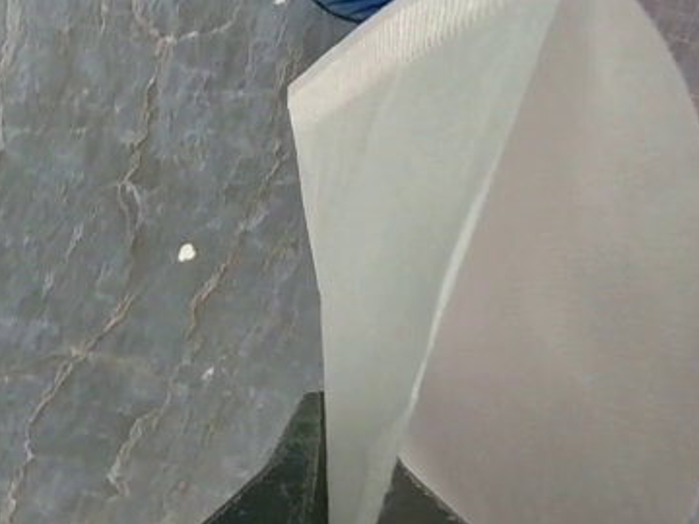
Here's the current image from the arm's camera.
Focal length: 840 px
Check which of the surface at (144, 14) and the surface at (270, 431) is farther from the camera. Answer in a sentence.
Seen from the camera, of the surface at (144, 14) and the surface at (270, 431) the further one is the surface at (270, 431).
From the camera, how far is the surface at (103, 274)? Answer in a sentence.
From the look of it, the surface at (103, 274) is 31 cm from the camera.
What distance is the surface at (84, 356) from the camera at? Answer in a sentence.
The surface at (84, 356) lies at roughly 32 cm from the camera.
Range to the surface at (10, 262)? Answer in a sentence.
The z-distance from the camera to the surface at (10, 262) is 30 cm.
